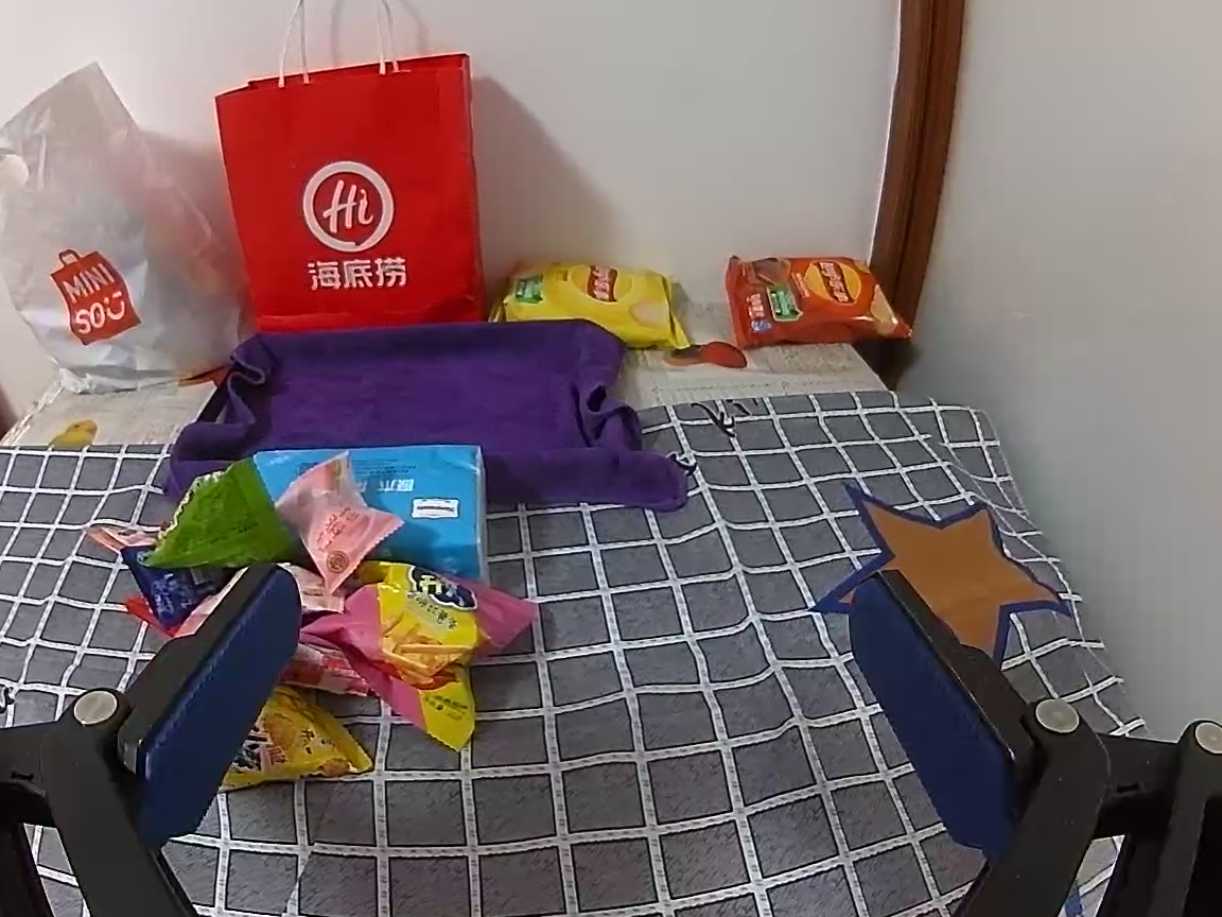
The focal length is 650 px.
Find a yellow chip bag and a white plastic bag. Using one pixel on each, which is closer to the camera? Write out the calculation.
Yellow chip bag: pixel (623, 300), depth ≈ 64.1 cm
White plastic bag: pixel (116, 267), depth ≈ 49.3 cm
Compare the depths: 49.3 < 64.1
Closer: white plastic bag
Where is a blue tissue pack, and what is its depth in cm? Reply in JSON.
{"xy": [434, 483], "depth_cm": 37.4}
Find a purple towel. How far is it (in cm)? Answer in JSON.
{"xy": [522, 392], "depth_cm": 55.9}
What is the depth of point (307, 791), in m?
0.25
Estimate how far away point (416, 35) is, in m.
0.56
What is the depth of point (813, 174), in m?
0.68
